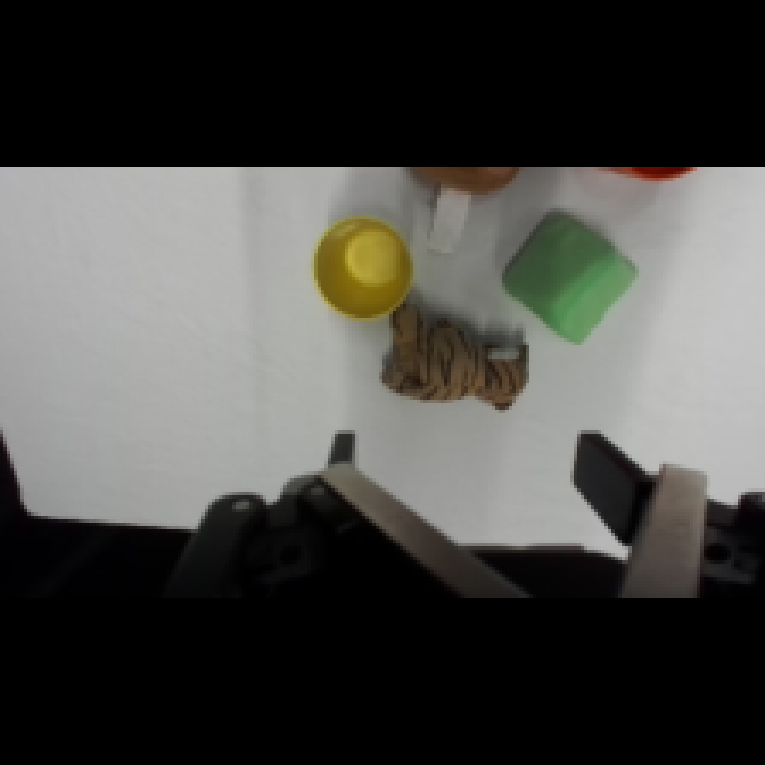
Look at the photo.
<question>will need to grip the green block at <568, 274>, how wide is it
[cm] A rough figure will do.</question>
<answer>9</answer>
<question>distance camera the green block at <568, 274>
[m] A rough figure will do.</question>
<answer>0.34</answer>
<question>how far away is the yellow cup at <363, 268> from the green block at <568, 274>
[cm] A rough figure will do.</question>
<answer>18</answer>
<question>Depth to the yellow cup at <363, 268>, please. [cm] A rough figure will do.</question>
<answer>39</answer>
